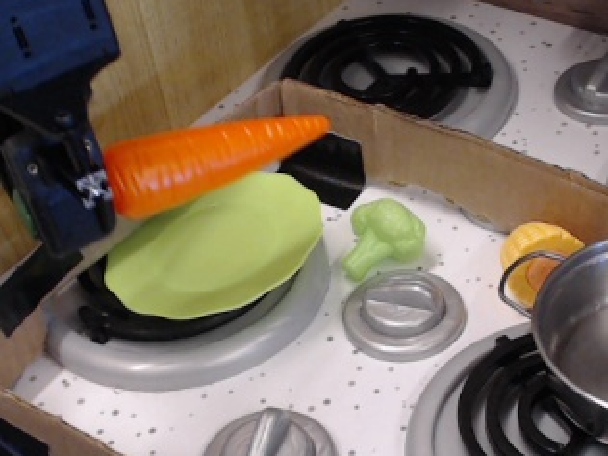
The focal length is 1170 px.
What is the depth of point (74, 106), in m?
0.37
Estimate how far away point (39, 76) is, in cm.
38.7
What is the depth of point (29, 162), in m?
0.39
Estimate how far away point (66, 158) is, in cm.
38.5
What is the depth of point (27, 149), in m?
0.39
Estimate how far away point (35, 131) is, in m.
0.39
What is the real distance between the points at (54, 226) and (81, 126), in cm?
5.5
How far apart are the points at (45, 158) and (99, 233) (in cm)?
4.4
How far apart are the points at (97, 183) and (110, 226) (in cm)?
4.8
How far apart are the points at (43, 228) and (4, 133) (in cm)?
3.9
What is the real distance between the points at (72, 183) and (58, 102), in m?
0.03
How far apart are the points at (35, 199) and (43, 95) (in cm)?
3.6
